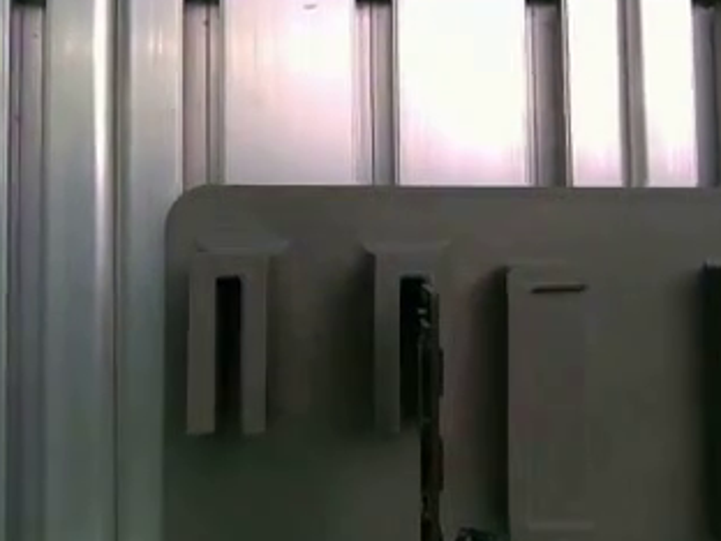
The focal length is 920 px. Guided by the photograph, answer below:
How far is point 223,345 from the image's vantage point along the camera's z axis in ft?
0.603

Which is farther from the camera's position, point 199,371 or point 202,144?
point 202,144

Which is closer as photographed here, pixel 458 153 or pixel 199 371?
pixel 199 371

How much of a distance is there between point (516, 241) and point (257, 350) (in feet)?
0.205

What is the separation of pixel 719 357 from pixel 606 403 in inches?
1.03

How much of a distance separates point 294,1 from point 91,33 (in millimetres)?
47

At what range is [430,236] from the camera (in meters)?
0.201

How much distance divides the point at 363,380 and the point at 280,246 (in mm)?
34

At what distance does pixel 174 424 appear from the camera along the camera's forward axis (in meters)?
0.201

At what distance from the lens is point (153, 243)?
205 millimetres

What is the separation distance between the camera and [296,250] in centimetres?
20.0

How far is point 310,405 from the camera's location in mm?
202

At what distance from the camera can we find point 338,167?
0.206m

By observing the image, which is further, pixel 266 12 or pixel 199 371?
pixel 266 12

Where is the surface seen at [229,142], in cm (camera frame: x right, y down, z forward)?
(-2.9, -2.9, 20.5)

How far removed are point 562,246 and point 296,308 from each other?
6.0 centimetres

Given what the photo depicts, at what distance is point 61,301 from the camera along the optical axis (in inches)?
8.08

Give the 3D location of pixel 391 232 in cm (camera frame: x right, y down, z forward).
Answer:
(0.7, -0.9, 20.1)

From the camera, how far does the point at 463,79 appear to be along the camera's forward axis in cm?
20.7

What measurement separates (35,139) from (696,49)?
15.4 cm

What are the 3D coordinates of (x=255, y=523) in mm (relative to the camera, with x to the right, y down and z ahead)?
(-23, 54, 202)
